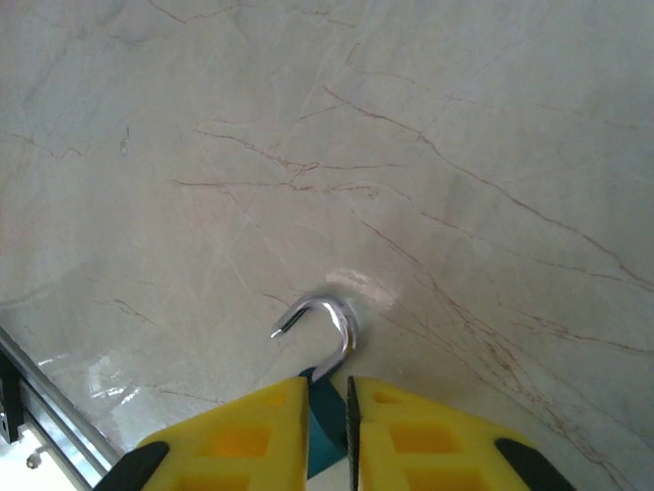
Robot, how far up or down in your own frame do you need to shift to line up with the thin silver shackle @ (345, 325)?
0.007 m up
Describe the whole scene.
A pale, glossy surface with reddish-brown veins fills most of the view. At the bottom, two yellow jaws with black parts are on either side of a teal item topped by a shiny, hook-shaped metal piece. A metal rail and a bright patch are visible in the lower left corner.
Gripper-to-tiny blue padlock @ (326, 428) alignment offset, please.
0.000 m to the left / 0.015 m down
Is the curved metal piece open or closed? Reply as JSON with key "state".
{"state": "open"}
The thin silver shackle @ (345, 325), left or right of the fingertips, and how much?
0.005 m to the right
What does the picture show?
A yellow gripper is at a small teal object with a curved silver metal loop, above a marble-patterned surface.
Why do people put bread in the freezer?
Freezing bread slows mould and staling, so it keeps for longer.
